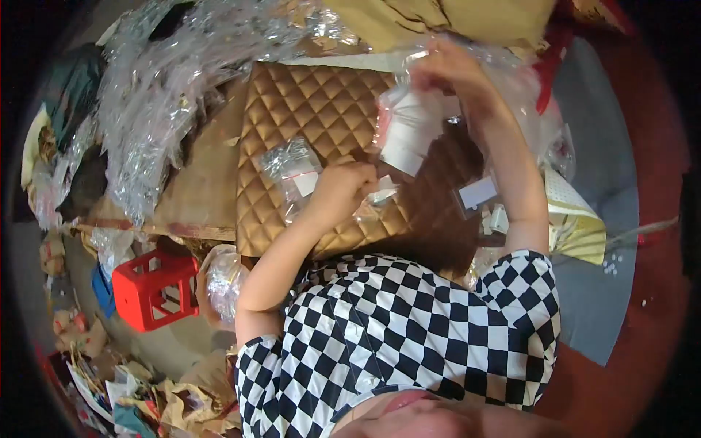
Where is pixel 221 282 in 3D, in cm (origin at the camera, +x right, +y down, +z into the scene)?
(-44.7, 19.5, 64.4)

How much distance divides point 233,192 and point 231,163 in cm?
6.4

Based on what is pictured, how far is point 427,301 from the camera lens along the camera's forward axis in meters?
0.260

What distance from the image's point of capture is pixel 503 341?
167 mm

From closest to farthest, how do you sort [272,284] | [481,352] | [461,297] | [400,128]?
[481,352]
[461,297]
[272,284]
[400,128]

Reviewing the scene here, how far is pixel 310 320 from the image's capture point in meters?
0.294

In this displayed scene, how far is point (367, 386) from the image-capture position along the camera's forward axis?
0.188 m

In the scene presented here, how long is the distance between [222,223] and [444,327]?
1.449 feet

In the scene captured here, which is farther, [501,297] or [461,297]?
[461,297]

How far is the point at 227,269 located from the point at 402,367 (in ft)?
2.138

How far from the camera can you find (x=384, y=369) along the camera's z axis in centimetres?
20.1

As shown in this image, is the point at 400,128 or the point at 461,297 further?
the point at 400,128

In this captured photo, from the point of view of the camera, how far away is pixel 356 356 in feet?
0.758

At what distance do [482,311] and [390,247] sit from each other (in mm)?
243

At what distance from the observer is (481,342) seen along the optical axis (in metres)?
0.183

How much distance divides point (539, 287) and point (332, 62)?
1.778ft

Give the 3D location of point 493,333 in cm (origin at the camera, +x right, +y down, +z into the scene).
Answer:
(14.6, 11.4, 18.1)

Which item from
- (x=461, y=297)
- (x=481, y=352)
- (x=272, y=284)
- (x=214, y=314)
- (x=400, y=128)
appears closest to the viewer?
(x=481, y=352)

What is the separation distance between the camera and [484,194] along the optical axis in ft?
1.376

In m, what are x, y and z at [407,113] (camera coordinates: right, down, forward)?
(0.104, -0.218, 0.393)

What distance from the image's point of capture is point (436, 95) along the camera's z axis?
15.64 inches

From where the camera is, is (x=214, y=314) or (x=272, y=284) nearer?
(x=272, y=284)

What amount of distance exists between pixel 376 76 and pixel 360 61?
52 mm
